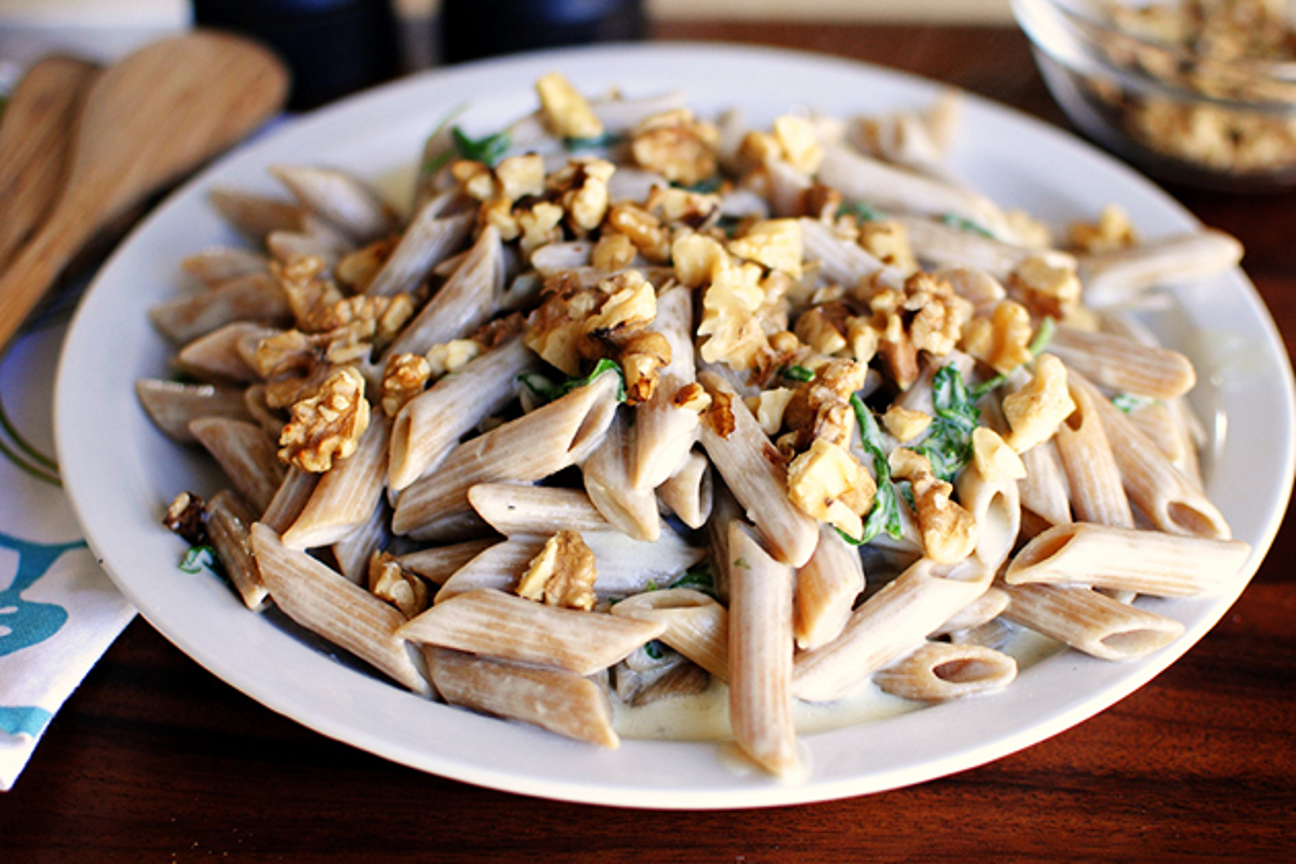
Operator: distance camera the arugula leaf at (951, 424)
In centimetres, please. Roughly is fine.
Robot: about 33 cm
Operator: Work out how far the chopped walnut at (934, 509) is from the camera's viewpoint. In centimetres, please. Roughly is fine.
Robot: about 31 cm
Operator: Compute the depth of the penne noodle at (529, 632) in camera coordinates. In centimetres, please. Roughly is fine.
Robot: about 30 cm
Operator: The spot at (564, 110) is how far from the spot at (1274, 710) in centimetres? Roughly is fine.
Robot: about 23 cm
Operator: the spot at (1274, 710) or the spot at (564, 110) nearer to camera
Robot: the spot at (1274, 710)
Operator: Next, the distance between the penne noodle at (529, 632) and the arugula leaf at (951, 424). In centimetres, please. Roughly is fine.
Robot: about 11 cm
